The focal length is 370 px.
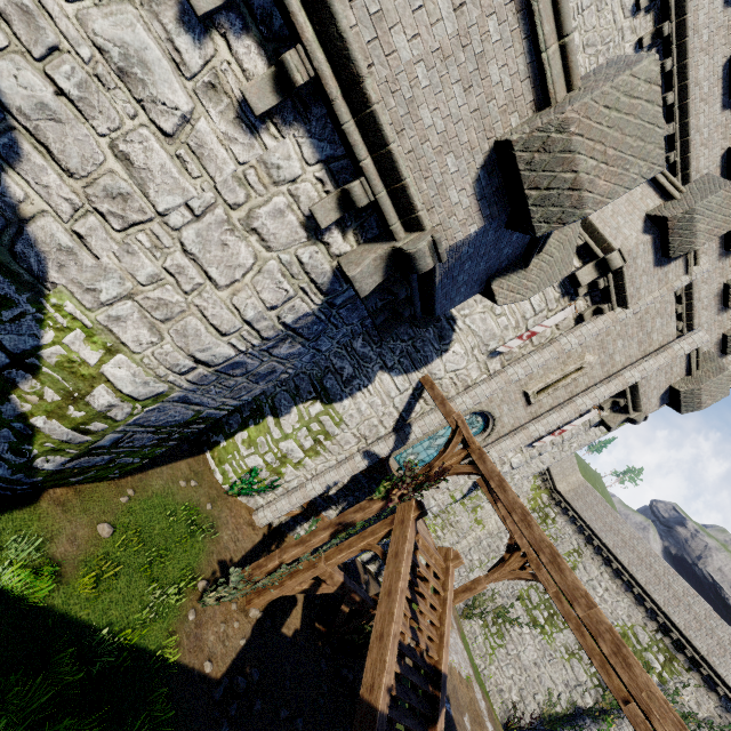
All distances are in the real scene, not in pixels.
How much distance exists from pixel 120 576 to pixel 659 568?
34889 millimetres

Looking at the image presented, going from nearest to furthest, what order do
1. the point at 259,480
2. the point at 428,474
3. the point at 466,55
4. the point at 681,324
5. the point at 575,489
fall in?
the point at 466,55
the point at 428,474
the point at 259,480
the point at 681,324
the point at 575,489

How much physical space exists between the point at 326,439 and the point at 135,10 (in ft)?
34.6

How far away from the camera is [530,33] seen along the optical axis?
14.4 feet

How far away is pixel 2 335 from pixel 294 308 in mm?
4049

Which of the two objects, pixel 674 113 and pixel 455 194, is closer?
pixel 455 194

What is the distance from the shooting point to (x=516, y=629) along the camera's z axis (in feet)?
94.7

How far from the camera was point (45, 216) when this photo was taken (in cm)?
461

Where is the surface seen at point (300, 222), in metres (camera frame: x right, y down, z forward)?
(-0.93, -2.06, 5.26)

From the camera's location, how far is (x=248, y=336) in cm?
602

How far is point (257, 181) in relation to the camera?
16.1 feet

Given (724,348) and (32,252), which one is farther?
(724,348)

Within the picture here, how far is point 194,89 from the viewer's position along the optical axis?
434cm

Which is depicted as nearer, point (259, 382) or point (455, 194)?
point (455, 194)

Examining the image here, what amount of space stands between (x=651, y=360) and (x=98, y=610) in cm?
1730

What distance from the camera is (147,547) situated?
335 inches

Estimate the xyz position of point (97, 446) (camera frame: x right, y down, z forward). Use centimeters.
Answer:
(-484, 146, 661)

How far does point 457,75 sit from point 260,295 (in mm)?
3836

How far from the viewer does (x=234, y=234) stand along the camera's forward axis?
16.9 feet

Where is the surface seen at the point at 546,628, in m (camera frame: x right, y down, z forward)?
(13.89, 20.20, 28.05)

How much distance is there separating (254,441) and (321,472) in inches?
102

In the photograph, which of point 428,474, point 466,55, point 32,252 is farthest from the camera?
point 428,474

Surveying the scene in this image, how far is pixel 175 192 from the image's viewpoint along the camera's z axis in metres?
4.78
